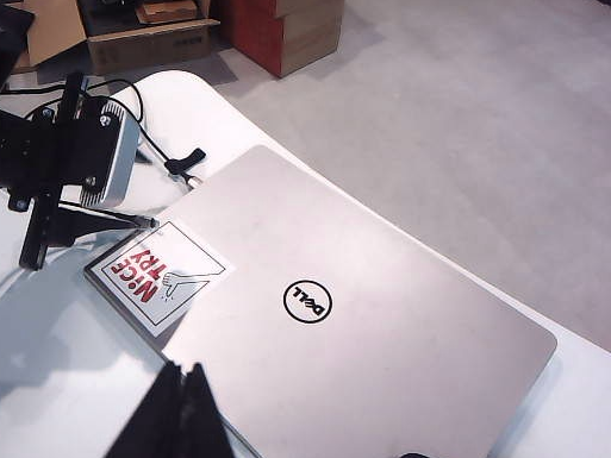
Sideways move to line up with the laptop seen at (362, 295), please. Looks like 10.8 cm to the right.
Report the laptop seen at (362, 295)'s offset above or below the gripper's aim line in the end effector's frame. You'd move 23.9 cm down.
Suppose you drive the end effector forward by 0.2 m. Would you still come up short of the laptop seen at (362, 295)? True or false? true
